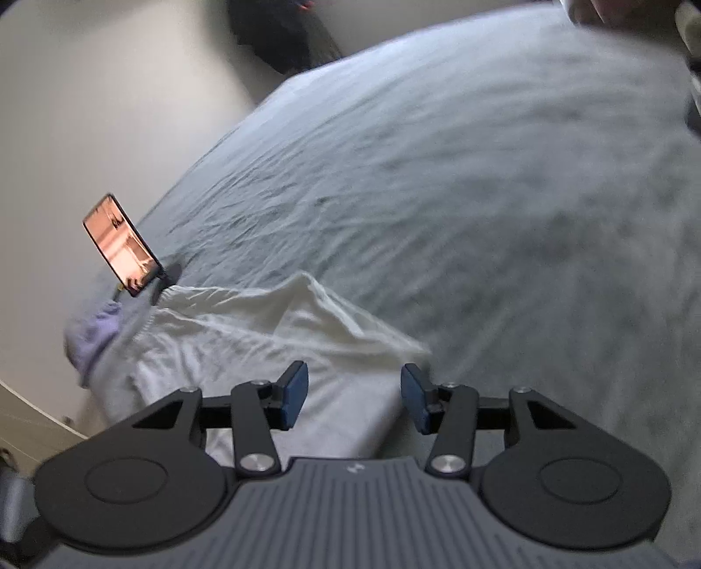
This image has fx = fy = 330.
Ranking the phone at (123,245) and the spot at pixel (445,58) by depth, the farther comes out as the spot at pixel (445,58).
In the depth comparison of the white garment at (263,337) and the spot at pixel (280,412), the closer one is the spot at pixel (280,412).
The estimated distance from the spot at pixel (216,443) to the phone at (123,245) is forty-two centimetres.
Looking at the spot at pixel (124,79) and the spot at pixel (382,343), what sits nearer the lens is the spot at pixel (382,343).
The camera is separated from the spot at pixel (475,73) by forty-five centimetres.
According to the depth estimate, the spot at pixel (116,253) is forty-three centimetres from the camera.
